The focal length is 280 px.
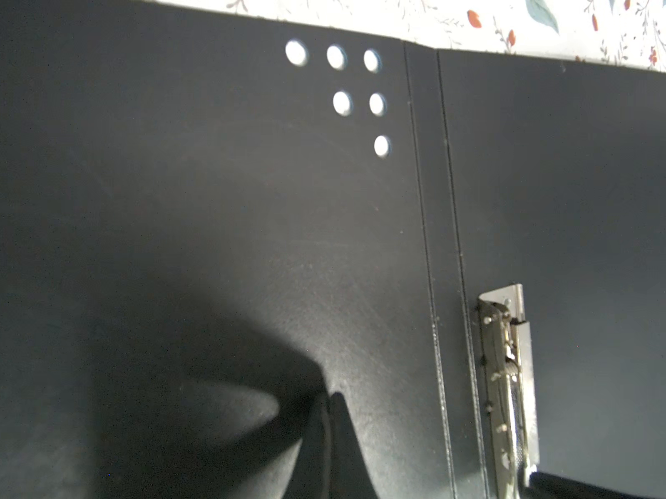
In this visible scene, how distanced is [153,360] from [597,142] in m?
0.251

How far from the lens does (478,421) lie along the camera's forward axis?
12.9 centimetres

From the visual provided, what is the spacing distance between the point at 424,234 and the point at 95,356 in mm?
113

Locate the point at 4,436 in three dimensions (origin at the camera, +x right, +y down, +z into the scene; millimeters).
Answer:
(-78, 41, 64)

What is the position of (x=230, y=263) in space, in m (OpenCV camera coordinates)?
(-0.031, 0.004, 0.085)

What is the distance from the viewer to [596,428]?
162 millimetres

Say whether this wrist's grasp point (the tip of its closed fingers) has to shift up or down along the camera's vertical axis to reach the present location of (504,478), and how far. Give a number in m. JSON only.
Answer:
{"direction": "down", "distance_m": 0.048}

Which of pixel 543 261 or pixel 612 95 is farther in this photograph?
pixel 612 95

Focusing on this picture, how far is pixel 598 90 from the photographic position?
180 mm

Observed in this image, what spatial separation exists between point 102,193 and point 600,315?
9.48 inches

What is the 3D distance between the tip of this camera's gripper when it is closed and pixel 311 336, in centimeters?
2.4

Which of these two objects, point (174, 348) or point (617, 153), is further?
point (617, 153)

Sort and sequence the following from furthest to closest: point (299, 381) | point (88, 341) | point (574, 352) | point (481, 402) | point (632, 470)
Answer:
point (632, 470)
point (574, 352)
point (481, 402)
point (299, 381)
point (88, 341)

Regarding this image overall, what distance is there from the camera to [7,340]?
65 millimetres

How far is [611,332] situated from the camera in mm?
170

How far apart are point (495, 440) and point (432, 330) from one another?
6.4cm

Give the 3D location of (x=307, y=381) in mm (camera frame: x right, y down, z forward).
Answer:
(-9, 42, 95)

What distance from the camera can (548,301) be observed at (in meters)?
0.147

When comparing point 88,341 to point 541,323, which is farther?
point 541,323

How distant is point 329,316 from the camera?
98 millimetres

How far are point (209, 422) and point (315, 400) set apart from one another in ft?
0.107

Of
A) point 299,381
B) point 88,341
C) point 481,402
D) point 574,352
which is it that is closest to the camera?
point 88,341

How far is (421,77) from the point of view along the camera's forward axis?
11.9cm

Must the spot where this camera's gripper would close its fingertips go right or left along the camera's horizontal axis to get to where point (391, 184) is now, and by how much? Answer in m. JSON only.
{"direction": "right", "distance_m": 0.025}

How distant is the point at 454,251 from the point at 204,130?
0.105 meters

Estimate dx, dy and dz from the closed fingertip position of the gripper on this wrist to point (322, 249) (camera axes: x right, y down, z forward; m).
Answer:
(-0.001, -0.051, 0.003)

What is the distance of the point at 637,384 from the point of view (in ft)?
0.599
